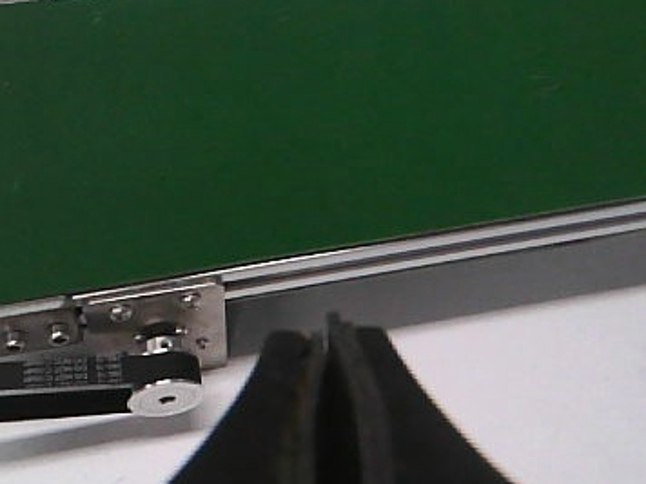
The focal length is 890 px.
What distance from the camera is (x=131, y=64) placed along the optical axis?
36.7cm

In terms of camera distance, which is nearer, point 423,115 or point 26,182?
point 26,182

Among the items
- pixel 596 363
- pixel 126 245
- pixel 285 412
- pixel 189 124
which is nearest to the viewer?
pixel 285 412

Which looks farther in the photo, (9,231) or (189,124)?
(189,124)

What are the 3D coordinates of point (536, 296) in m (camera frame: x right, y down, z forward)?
(0.093, 0.024, 0.391)

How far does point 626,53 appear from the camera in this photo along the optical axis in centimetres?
37.7

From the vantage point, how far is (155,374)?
1.048 feet

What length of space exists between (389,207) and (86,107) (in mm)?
128

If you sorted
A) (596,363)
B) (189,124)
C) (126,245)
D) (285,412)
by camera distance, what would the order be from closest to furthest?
(285,412)
(126,245)
(189,124)
(596,363)

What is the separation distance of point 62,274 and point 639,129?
228mm

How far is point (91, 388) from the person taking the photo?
0.31 m

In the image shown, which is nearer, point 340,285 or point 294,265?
point 294,265

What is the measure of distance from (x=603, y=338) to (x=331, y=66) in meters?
0.16

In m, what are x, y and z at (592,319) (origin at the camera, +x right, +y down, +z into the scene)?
(0.116, 0.033, 0.386)

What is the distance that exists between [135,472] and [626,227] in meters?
0.21

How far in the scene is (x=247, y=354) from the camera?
37.7 centimetres

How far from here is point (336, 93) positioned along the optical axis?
0.36m

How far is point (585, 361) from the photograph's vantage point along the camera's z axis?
0.38 m

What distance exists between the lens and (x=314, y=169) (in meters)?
0.34

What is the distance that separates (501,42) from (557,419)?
159 mm

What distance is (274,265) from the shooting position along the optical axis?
32.0 centimetres

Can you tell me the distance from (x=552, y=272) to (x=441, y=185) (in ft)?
0.29

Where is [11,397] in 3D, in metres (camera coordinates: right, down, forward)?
(-0.109, 0.054, 0.316)
